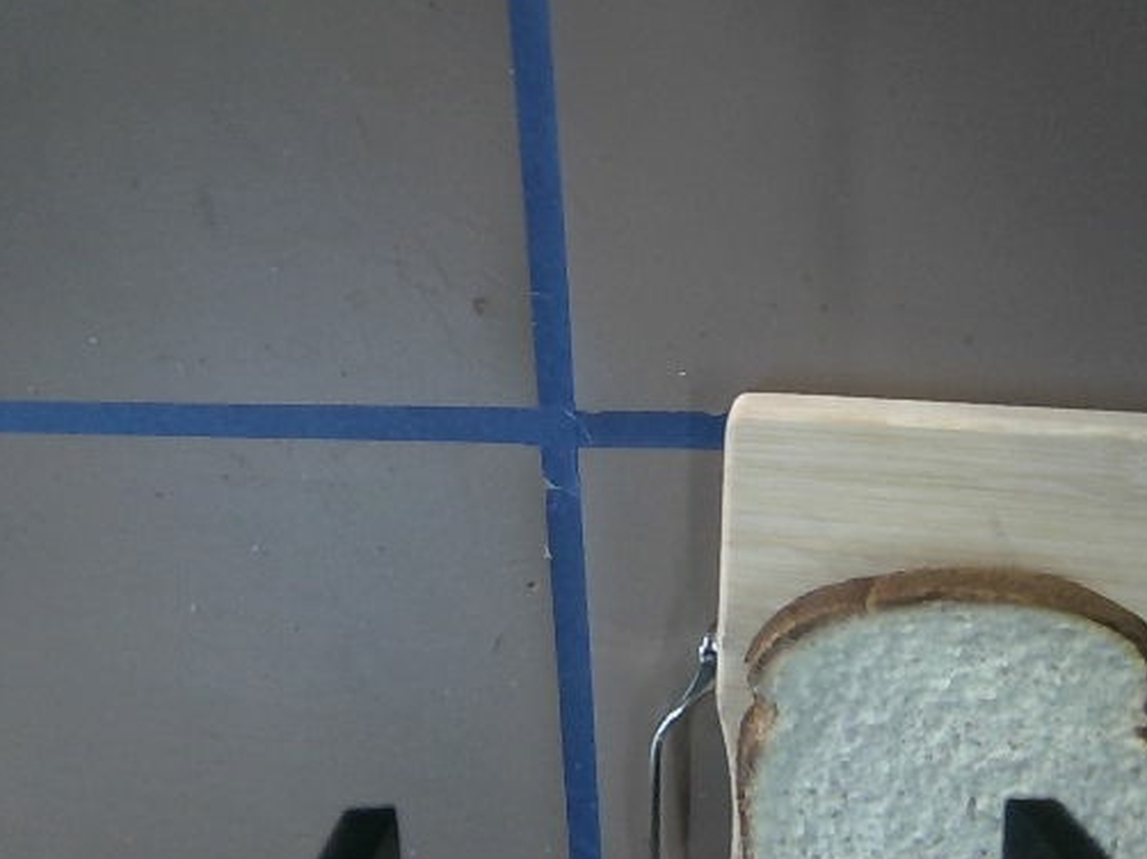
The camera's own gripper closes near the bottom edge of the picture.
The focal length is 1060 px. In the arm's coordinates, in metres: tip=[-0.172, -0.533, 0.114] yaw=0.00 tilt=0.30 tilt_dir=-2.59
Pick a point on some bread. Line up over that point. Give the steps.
Bread: pixel (928, 695)
Where the gripper would land: (774, 590)
Gap right in the image: about 0.037 m
Gap up in the image: about -0.018 m
Image right, in the arm's axes = (cos(yaw), sin(yaw)) = (cos(0.00), sin(0.00)) = (1.000, 0.000)
Image up, in the arm's axes = (-sin(yaw), cos(yaw)) = (0.000, 1.000)
Move = gap right * image right + gap up * image up = 0.037 * (1.000, 0.000) + (-0.018) * (0.000, 1.000) = (0.037, -0.018) m
Goal = tip + move = (-0.172, -0.533) + (0.037, -0.018) = (-0.135, -0.551) m
Length of the move = sqrt(0.037^2 + (-0.018)^2) = 0.041 m
Lined up before the move (within 0.02 m)? 0.041 >= 0.02, so no
